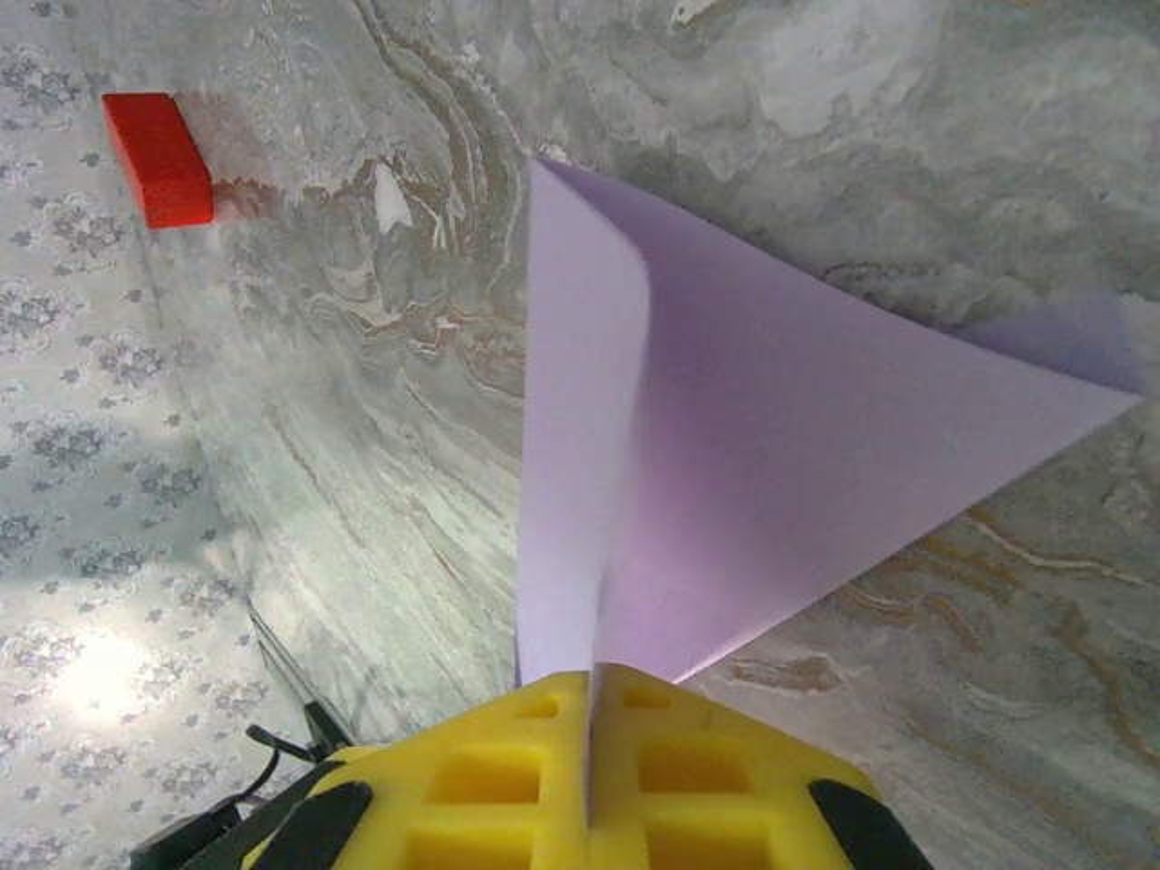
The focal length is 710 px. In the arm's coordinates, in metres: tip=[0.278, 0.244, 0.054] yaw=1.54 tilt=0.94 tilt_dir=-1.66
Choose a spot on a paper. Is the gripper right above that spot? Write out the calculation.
Paper: pixel (747, 434)
Spot straight below the gripper: (782, 596)
Error right in the image ≈ -0.009 m
Error up in the image ≈ 0.027 m
Image right, in the arm's axes = (cos(yaw), sin(yaw)) = (cos(1.54), sin(1.54)) = (0.031, 1.000)
Image up, in the arm's axes = (-sin(yaw), cos(yaw)) = (-1.000, 0.031)
Move = error right × image right + error up × image up = -0.009 × (0.031, 1.000) + 0.027 × (-1.000, 0.031) = (-0.027, -0.008) m
New position = tip + move = (0.278, 0.244) + (-0.027, -0.008) = (0.251, 0.236) m
Length of the move = √((-0.027)² + (-0.008)²) = 0.028 m
Lined up (within 0.02 m)? 0.028 ≥ 0.02, so no
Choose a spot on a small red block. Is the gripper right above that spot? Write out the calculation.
Small red block: pixel (167, 173)
Spot straight below the gripper: (782, 596)
Error right in the image ≈ -0.334 m
Error up in the image ≈ 0.060 m
Image right, in the arm's axes = (cos(yaw), sin(yaw)) = (cos(1.54), sin(1.54)) = (0.031, 1.000)
Image up, in the arm's axes = (-sin(yaw), cos(yaw)) = (-1.000, 0.031)
Move = error right × image right + error up × image up = -0.334 × (0.031, 1.000) + 0.060 × (-1.000, 0.031) = (-0.070, -0.332) m
New position = tip + move = (0.278, 0.244) + (-0.070, -0.332) = (0.208, -0.088) m
Length of the move = √((-0.070)² + (-0.332)²) = 0.339 m
Lined up (within 0.02 m)? 0.339 ≥ 0.02, so no
